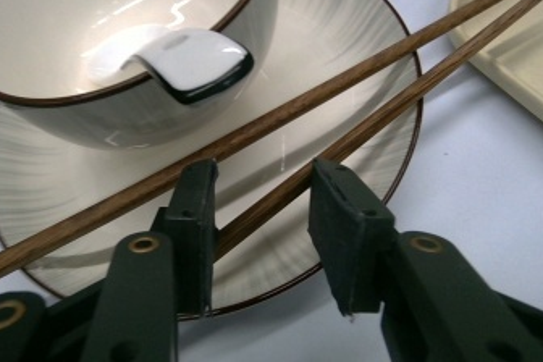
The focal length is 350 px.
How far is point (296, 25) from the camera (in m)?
0.172
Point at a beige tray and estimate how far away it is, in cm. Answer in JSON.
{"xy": [521, 63], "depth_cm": 14.6}
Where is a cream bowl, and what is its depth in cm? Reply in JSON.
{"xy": [37, 47], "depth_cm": 14.5}
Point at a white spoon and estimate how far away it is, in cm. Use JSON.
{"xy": [196, 60], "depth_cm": 6.9}
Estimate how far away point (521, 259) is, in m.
0.117
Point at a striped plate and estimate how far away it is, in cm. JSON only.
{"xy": [44, 193], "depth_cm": 15.7}
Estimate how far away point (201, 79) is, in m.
0.065
